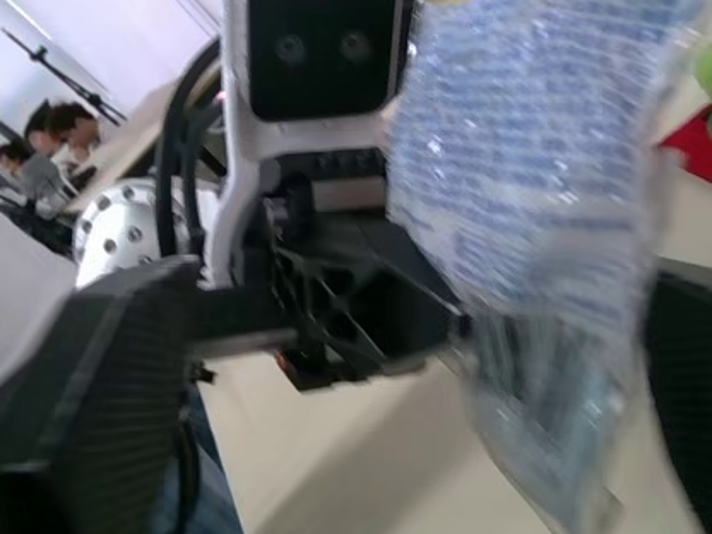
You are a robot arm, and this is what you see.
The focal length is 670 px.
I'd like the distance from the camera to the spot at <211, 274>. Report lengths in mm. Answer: 207 millimeters.
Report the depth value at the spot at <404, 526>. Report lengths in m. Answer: 0.296 meters.
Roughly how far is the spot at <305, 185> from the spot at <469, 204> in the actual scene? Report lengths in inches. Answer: 3.6 inches.
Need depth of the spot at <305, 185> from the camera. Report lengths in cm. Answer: 18.5 centimeters.
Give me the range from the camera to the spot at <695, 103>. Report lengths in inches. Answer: 13.7 inches.
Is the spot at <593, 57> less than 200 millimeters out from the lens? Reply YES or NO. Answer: YES.
